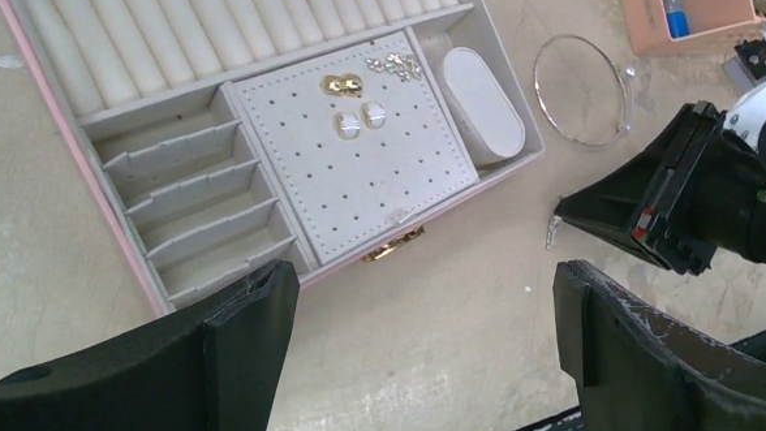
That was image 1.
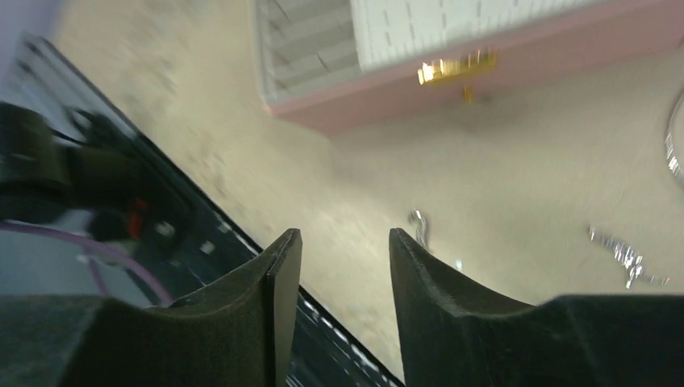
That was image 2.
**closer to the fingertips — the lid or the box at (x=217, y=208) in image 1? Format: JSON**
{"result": "box"}

